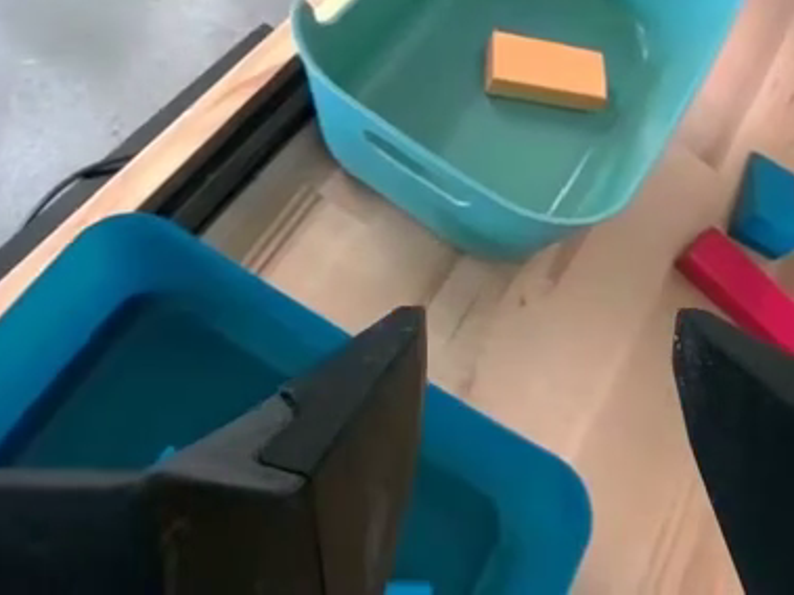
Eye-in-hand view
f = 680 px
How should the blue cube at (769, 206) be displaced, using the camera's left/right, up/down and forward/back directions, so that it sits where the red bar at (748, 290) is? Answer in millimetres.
17 millimetres to the left / 41 millimetres down / 18 millimetres back.
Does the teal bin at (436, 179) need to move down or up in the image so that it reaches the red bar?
Down.
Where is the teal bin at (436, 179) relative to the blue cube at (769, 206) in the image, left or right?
Left.
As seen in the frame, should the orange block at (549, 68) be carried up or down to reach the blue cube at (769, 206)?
Down.
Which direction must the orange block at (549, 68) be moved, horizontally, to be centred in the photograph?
Left.
